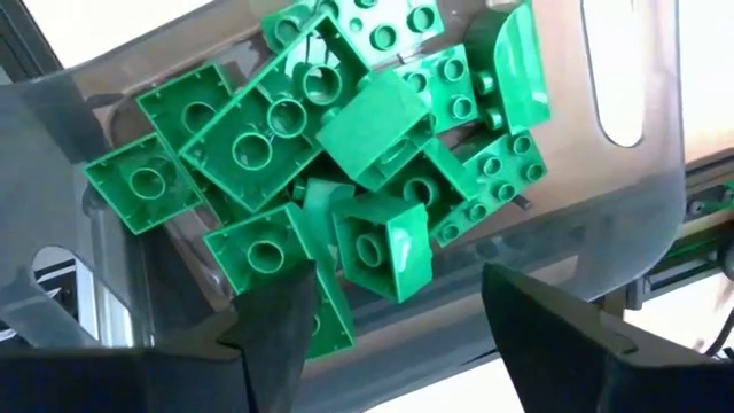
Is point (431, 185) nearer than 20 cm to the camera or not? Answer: yes
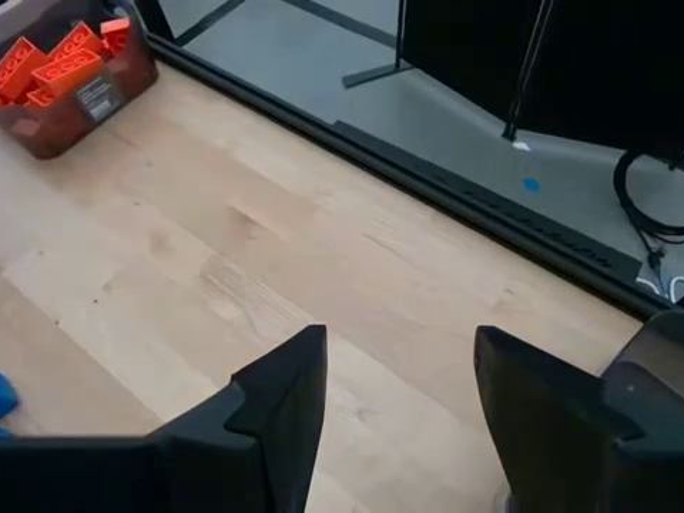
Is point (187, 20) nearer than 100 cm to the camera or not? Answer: no
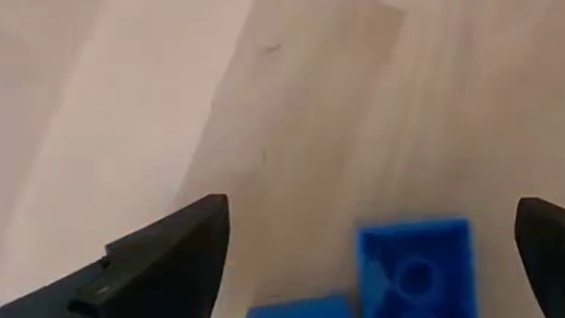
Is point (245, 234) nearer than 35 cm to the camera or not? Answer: yes
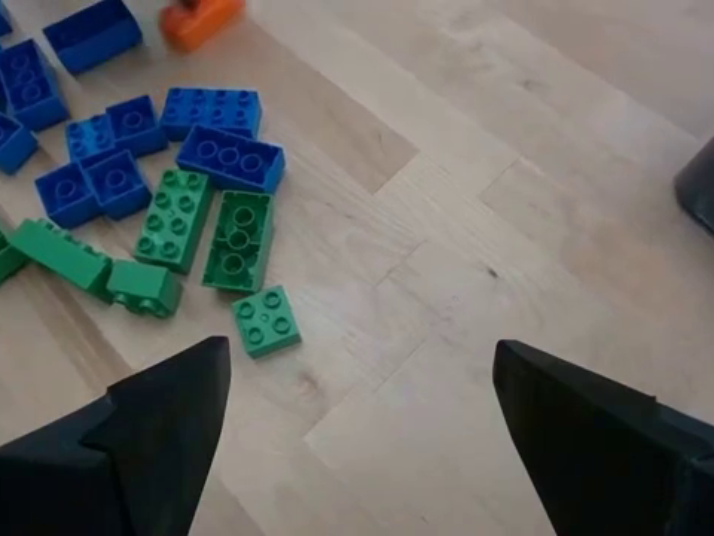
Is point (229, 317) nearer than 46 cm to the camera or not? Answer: yes
